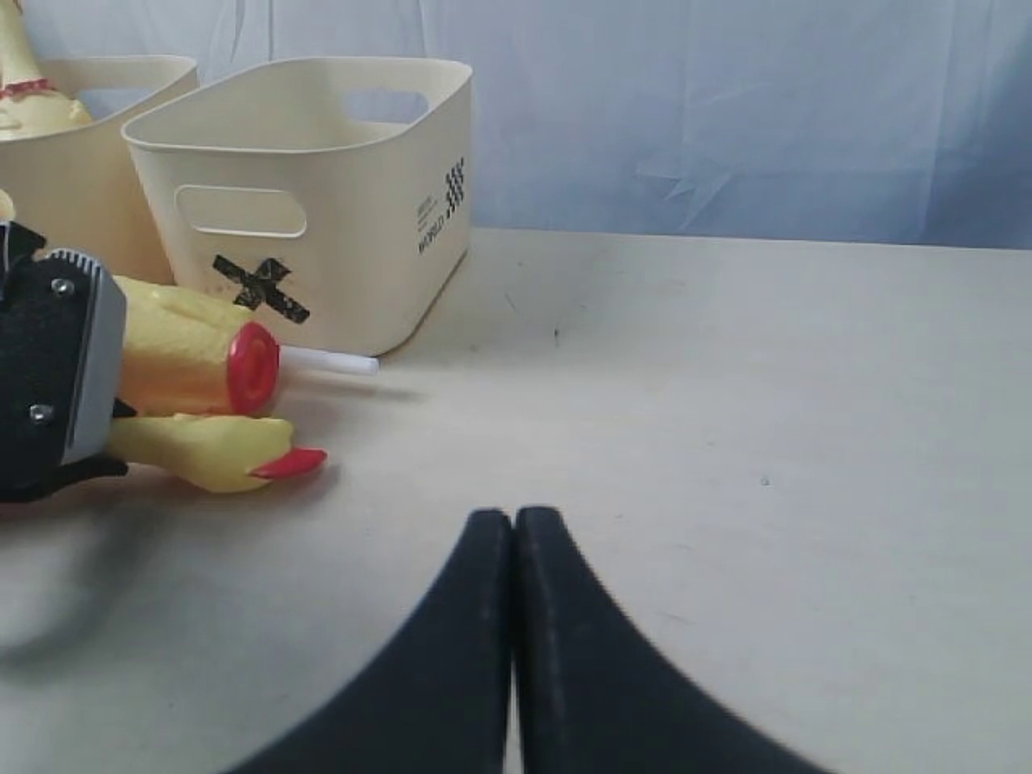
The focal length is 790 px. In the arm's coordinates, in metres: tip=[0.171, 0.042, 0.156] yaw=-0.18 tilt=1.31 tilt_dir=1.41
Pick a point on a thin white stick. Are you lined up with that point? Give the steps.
Thin white stick: pixel (329, 363)
Spot straight below the gripper: below the image
Error right in the image: about -0.120 m
Error up in the image: about 0.328 m
Image right, in the arm's axes = (cos(yaw), sin(yaw)) = (cos(-0.18), sin(-0.18)) = (0.984, -0.179)
Image up, in the arm's axes = (-sin(yaw), cos(yaw)) = (0.179, 0.984)
Move = error right * image right + error up * image up = -0.120 * (0.984, -0.179) + 0.328 * (0.179, 0.984) = (-0.059, 0.344) m
Goal = tip + move = (0.171, 0.042) + (-0.059, 0.344) = (0.112, 0.386) m
Distance to move = sqrt((-0.059)^2 + 0.344^2) = 0.349 m
Lined up (within 0.02 m)? 0.349 >= 0.02, so no
